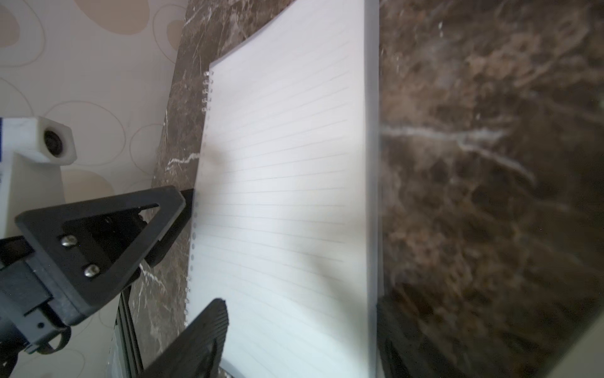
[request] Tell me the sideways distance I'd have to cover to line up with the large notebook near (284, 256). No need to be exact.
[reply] left by 11 mm
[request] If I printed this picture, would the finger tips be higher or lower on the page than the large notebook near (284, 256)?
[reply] lower
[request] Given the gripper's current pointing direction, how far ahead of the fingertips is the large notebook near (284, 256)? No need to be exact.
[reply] roughly 41 mm
